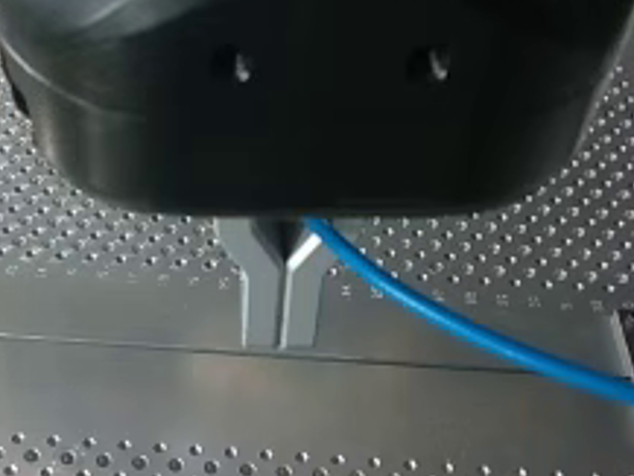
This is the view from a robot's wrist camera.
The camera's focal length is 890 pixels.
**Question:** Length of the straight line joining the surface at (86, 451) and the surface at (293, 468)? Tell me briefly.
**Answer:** roughly 12 centimeters

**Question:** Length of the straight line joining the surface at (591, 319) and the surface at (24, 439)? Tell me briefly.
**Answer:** roughly 36 centimeters

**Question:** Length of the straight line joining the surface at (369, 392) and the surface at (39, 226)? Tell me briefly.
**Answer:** roughly 25 centimeters

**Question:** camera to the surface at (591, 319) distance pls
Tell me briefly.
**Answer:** Its depth is about 59 centimeters.

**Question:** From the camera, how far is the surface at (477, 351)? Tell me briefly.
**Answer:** The camera is 56 centimeters from the surface at (477, 351).

